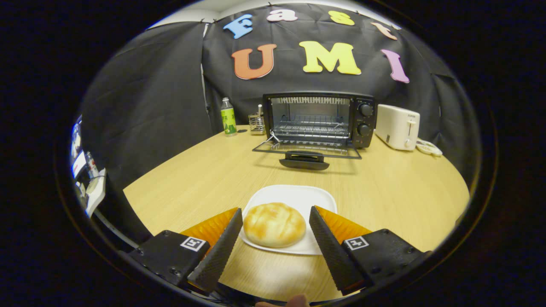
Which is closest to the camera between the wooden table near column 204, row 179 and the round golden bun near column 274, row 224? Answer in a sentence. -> I'd say the round golden bun.
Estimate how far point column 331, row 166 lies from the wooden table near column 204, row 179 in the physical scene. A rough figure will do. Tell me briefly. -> Roughly 305 mm in a straight line.
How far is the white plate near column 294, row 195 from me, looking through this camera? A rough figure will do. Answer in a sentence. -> I'd estimate 230 mm.
